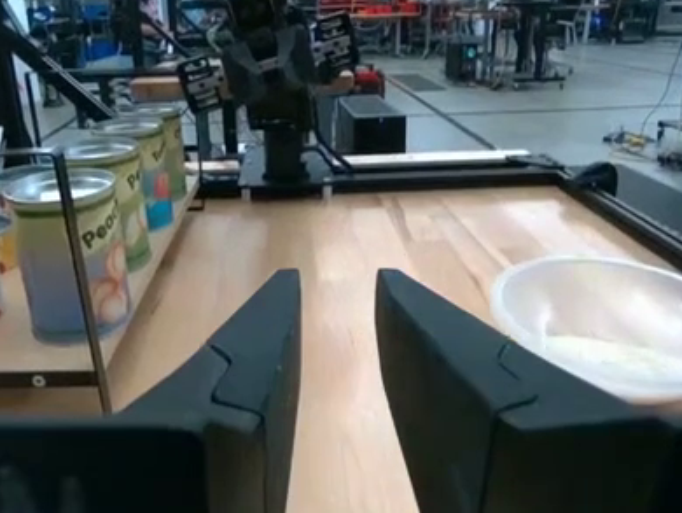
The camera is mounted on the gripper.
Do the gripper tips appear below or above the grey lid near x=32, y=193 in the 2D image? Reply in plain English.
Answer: The gripper tips appear below the grey lid near x=32, y=193 in the 2D image.
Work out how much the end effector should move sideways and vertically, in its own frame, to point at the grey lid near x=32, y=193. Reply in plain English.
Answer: Aligning the claw with the grey lid near x=32, y=193 in the tool frame takes 17 centimeters to the left and 6 centimeters down.
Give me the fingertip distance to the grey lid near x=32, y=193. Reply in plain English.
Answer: The grey lid near x=32, y=193 is located 29 centimeters from the end effector's fingertips.
